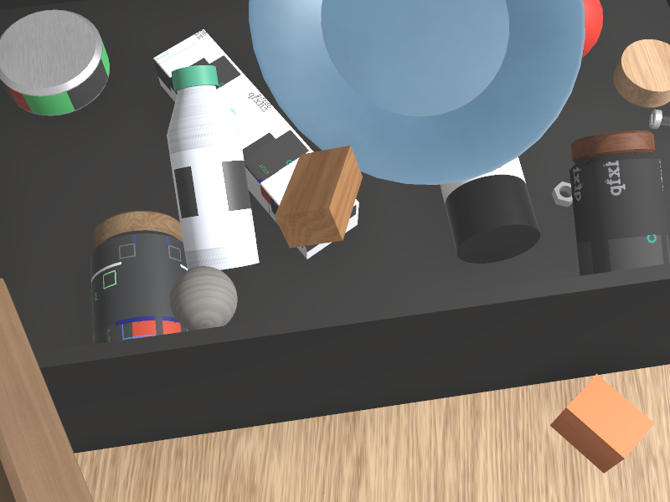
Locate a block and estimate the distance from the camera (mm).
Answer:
(319, 197), 508 mm

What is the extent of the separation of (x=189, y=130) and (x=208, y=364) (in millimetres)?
173

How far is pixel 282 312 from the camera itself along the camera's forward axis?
0.625 metres

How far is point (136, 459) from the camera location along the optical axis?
22.90 inches

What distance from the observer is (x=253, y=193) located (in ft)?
2.176

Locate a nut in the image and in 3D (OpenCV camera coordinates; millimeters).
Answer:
[559, 197], at (171, -40, 659)

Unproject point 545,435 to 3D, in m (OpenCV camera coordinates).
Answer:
(0.143, 0.126, 0.591)

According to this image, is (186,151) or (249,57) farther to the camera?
(249,57)

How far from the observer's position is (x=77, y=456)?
58.2 centimetres

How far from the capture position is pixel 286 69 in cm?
55.8

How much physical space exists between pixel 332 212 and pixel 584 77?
32.4cm

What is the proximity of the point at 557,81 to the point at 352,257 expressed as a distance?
0.191m

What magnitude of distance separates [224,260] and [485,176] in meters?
0.190

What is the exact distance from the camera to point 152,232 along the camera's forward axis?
1.913 feet

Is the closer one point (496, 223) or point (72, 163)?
point (496, 223)

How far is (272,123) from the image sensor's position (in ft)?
2.142

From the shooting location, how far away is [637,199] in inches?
22.93

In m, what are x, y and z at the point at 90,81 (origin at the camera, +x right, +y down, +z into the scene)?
(-0.192, -0.133, 0.682)

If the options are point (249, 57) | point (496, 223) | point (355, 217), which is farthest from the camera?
point (249, 57)
